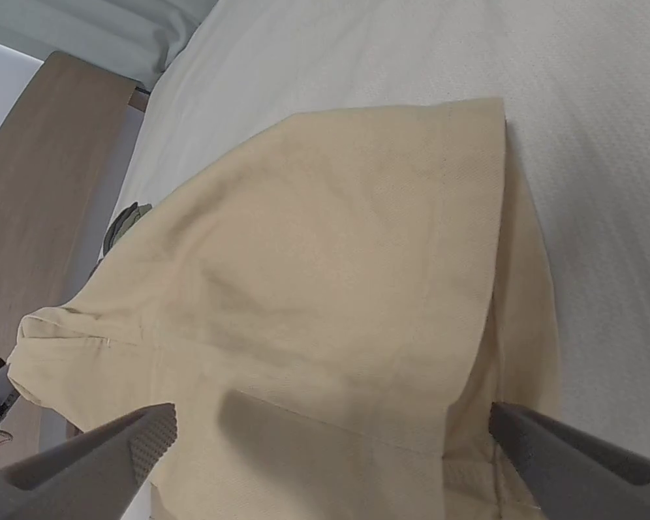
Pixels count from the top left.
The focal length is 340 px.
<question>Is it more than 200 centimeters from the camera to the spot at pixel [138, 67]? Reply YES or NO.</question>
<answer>NO</answer>
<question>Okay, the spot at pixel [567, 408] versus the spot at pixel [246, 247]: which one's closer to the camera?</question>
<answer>spot at pixel [567, 408]</answer>
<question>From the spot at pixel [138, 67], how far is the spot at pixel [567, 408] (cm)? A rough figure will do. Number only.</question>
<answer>151</answer>
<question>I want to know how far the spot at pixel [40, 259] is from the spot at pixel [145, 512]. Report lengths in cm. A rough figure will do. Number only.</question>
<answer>86</answer>
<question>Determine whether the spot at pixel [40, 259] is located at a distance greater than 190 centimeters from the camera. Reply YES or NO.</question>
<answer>NO</answer>
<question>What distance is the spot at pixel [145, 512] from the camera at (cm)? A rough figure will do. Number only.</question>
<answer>30</answer>
